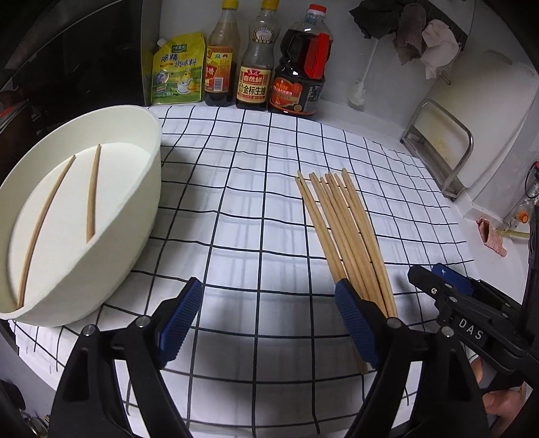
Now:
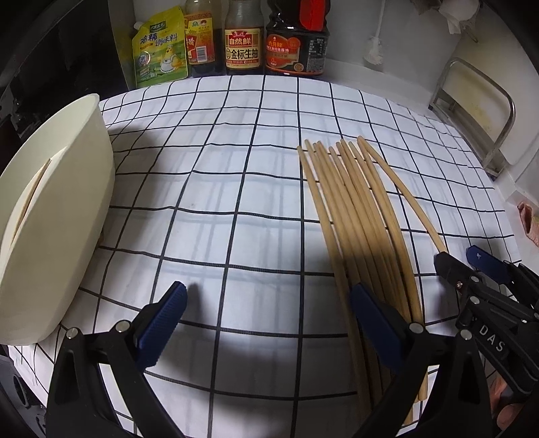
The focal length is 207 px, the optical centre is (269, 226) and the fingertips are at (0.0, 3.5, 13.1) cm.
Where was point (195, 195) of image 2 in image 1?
[231, 204]
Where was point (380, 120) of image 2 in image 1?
[357, 156]
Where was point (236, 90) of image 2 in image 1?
[248, 123]
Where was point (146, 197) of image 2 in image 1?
[189, 202]
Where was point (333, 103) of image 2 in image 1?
[323, 141]
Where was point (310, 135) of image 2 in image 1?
[306, 167]
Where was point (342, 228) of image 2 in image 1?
[331, 233]
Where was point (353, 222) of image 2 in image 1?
[338, 228]
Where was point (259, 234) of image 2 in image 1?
[279, 233]
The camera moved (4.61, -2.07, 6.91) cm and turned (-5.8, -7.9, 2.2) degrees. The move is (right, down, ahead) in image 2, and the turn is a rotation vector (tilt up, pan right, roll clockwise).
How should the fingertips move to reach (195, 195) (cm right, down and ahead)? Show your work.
Same point in image 1: (231, 204)
Lens distortion: small
Without the rotation = (231, 204) rotated by (5.8, 7.9, -2.2) degrees = (258, 184)
Shift in x = 258 - 195 = 63 px
Pixels from centre = 258 - 269 = -11 px
Depth = (focal length * move right - pixels from centre * move ahead) / shift = (207 * 4.61 - (-11) * 6.91) / 63 = (954.27 - (-76.01)) / 63 = 1030.28 / 63 = 16.4 cm
Right of the camera ≈ -6.1 cm
Down from the camera ≈ -2.5 cm
Offset = (right, down, depth) - fingertips = (-6.1, -2.5, 16.4) - (0.0, 3.5, 13.1) = (-6.1, -6.0, 3.3) cm
Between the fingers? no
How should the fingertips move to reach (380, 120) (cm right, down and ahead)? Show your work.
Same point in image 1: (357, 156)
Lens distortion: too large to triangulate
Estimated depth ≈ 22.3 cm
Right of the camera ≈ 15.0 cm
Down from the camera ≈ -14.3 cm
Offset = (right, down, depth) - fingertips = (15.0, -14.3, 22.3) - (0.0, 3.5, 13.1) = (15.0, -17.8, 9.2) cm
Between the fingers? no
